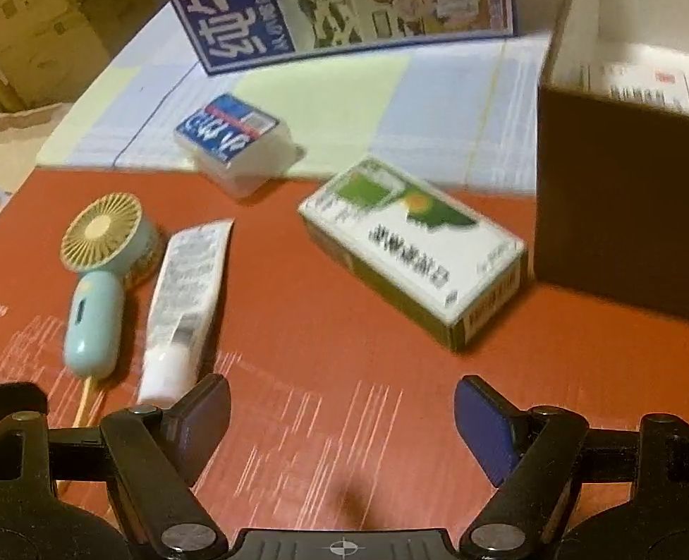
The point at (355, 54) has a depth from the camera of 413 mm.
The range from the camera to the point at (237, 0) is 379 mm.
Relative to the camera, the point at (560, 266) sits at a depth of 240 mm.
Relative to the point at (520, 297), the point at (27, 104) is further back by 940 mm.
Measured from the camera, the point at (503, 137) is 321 mm away.
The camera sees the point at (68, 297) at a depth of 335 mm.
